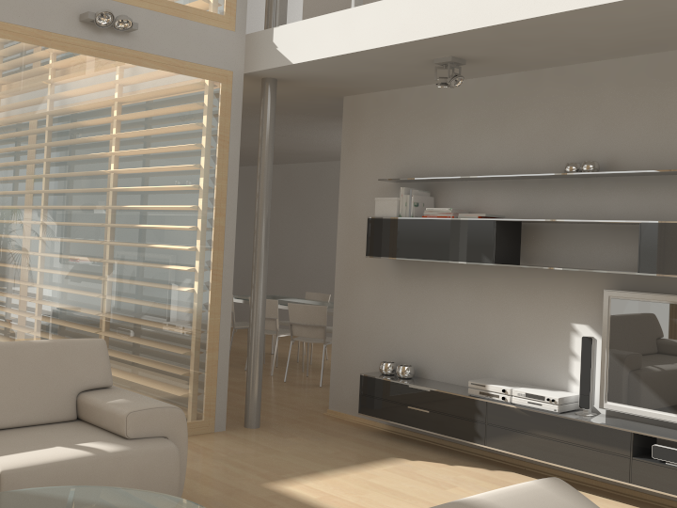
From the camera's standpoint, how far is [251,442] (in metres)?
5.99

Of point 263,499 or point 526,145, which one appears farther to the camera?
point 526,145

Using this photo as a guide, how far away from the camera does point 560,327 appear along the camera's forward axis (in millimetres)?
5509

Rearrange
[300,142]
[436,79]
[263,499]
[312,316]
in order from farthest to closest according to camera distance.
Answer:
[300,142], [312,316], [436,79], [263,499]

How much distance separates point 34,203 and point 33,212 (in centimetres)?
5

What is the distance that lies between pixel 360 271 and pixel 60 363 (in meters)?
2.95

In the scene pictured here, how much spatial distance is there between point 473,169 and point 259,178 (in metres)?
1.64

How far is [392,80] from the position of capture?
6284 millimetres

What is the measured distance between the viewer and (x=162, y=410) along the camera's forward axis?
4275mm

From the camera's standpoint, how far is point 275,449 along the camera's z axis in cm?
584

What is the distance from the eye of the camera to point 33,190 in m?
5.21

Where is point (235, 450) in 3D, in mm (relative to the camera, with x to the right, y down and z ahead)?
(-705, 1340, 5757)

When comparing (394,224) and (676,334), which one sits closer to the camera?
(676,334)

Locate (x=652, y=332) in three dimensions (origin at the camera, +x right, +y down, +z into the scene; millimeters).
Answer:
(1851, 462, 4966)

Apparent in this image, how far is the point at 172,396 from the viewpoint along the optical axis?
5.98 m

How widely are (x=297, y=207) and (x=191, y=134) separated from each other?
24.1 feet

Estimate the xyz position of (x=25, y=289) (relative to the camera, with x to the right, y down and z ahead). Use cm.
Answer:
(-196, 22, 521)

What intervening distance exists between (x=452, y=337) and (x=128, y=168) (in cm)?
261

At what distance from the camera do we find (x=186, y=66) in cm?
593

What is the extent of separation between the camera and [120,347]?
569 centimetres

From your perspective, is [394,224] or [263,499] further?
[394,224]

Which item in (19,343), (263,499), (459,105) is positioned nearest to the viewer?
(19,343)

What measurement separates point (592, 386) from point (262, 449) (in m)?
2.25
